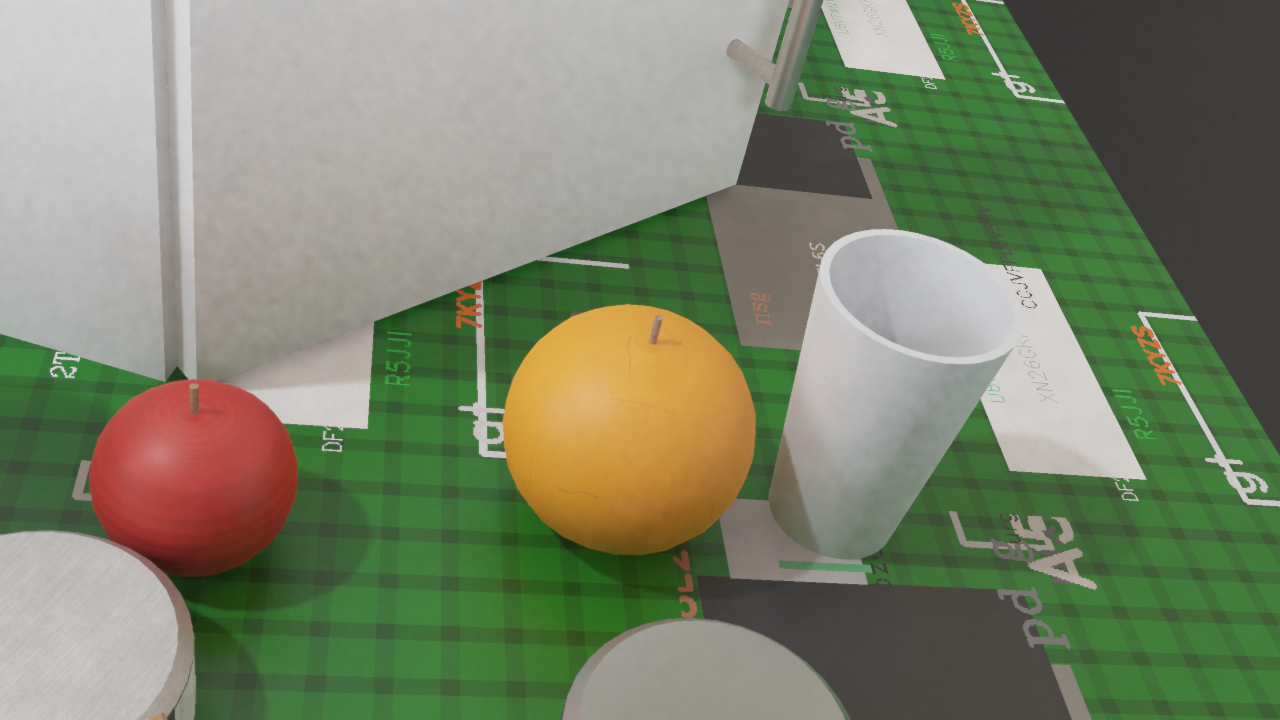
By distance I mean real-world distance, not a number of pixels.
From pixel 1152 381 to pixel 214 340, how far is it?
388 millimetres

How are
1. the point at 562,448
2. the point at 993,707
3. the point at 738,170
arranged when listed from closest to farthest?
the point at 562,448
the point at 993,707
the point at 738,170

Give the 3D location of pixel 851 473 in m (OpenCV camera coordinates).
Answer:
(0.069, 0.037, 0.454)

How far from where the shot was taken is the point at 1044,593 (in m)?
0.49

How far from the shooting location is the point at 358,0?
0.43 metres

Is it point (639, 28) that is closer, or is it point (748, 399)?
point (748, 399)

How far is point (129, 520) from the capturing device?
1.297ft

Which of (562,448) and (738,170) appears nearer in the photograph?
(562,448)

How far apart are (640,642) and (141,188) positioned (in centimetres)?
20.9

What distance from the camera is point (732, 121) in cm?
61.3

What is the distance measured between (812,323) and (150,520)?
0.21 meters

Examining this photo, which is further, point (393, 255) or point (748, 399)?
point (393, 255)

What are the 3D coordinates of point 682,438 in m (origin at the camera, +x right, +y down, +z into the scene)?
(0.013, 0.024, 0.421)

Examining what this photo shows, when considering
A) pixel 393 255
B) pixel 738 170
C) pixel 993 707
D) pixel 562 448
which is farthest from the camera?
pixel 738 170

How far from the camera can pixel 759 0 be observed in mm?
571

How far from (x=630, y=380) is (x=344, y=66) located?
5.33 inches

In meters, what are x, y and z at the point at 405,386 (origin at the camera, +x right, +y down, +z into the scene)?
(-0.086, 0.010, 0.508)

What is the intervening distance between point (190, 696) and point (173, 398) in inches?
3.44

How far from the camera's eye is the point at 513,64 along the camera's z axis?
0.49m

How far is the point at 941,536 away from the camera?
1.654 feet

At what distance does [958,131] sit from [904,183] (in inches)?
2.80

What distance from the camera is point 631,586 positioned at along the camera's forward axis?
0.46m

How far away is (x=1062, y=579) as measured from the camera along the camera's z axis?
0.50 m
